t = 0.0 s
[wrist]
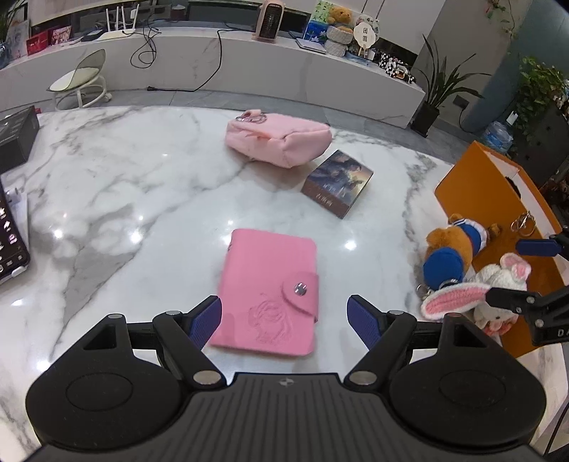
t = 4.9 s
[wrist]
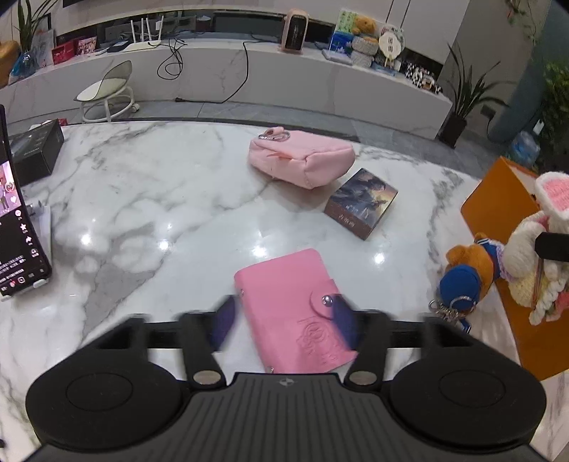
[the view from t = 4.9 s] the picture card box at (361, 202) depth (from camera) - 283 mm
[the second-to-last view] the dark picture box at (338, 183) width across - 58 mm
